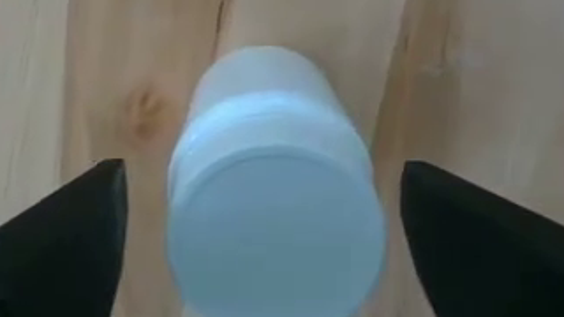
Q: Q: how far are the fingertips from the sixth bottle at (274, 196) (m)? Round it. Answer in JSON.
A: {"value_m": 0.03}
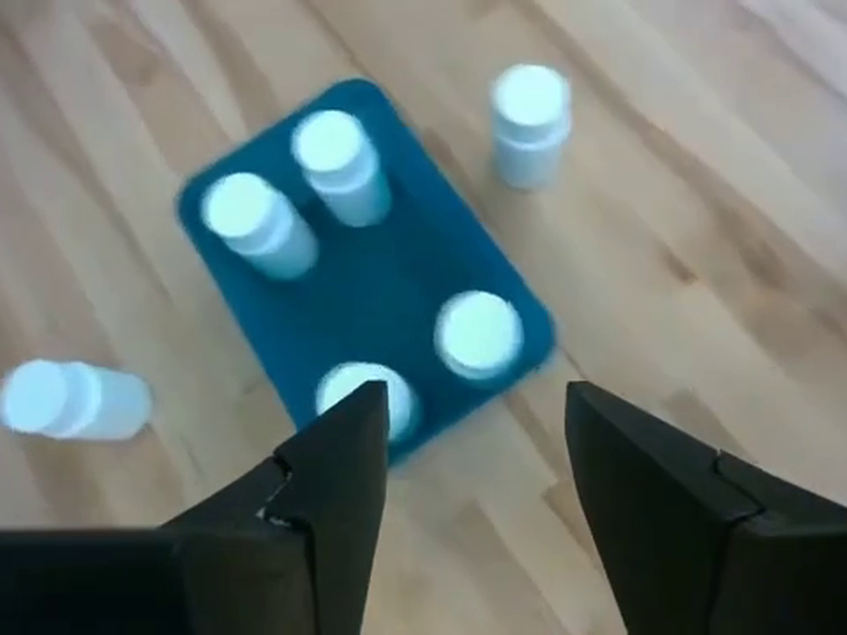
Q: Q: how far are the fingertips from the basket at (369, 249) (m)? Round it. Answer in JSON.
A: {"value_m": 0.25}
